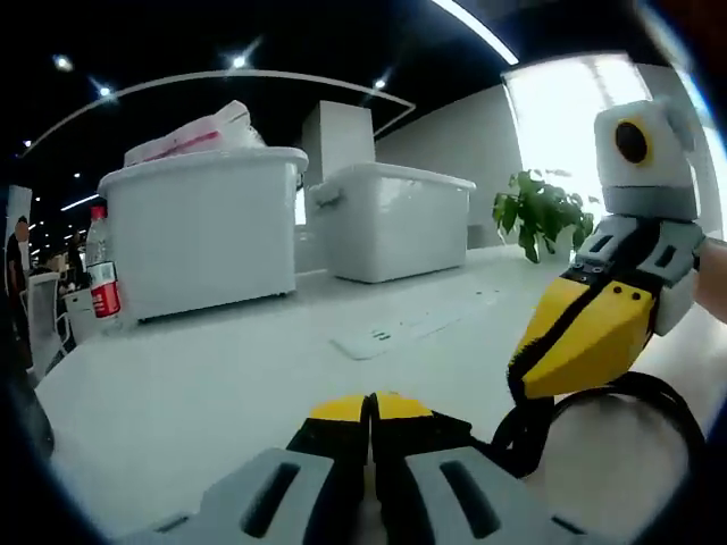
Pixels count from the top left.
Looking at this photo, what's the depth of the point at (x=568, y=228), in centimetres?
About 57.4 cm.
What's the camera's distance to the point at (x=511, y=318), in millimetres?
Looks like 245 mm.
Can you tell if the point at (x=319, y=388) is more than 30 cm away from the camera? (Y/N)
N
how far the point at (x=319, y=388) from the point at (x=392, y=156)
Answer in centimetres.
Around 418.5 cm, point to point.
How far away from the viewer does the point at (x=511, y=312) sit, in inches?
Estimated at 10.4 in.
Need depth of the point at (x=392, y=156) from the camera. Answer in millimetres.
It's about 3727 mm away.
